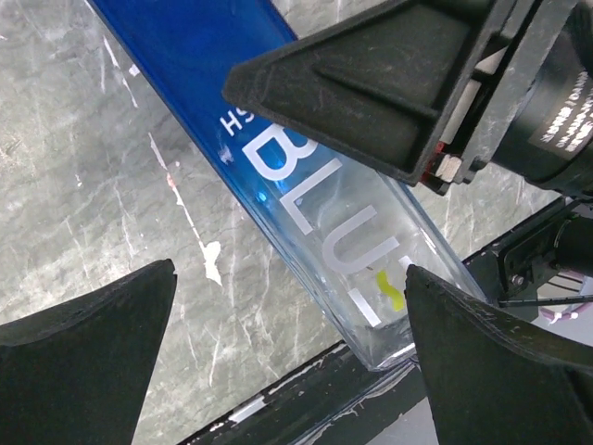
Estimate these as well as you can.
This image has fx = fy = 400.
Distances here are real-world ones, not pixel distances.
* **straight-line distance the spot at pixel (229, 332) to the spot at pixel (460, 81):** 24.4 centimetres
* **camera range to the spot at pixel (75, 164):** 24.0 centimetres
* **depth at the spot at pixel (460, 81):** 12.5 centimetres
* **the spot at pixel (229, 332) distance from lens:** 30.6 centimetres
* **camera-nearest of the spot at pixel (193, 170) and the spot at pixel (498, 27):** the spot at pixel (498, 27)
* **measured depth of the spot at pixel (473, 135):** 14.0 centimetres
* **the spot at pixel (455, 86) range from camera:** 12.5 centimetres
